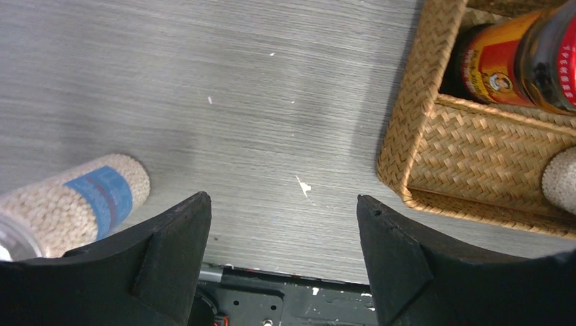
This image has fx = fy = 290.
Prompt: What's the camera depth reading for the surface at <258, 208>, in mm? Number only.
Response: 295

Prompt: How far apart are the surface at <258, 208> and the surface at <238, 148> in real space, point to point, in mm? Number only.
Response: 64

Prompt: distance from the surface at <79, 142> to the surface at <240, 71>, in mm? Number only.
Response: 169

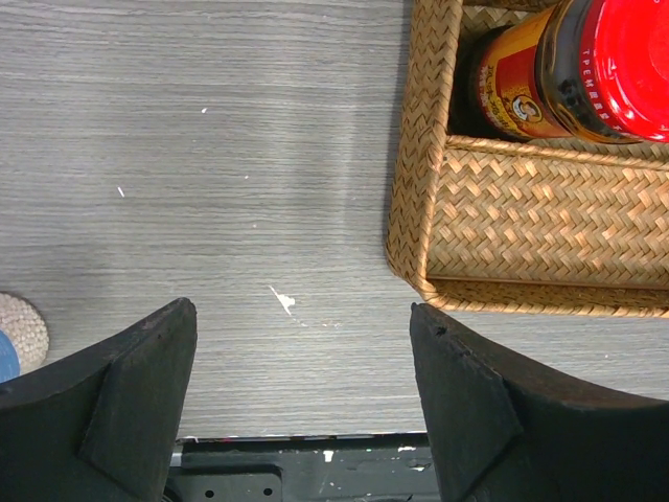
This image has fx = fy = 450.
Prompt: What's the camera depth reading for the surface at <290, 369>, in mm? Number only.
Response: 304

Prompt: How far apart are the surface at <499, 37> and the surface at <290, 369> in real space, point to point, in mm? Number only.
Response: 230

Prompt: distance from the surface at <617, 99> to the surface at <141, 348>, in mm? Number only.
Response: 163

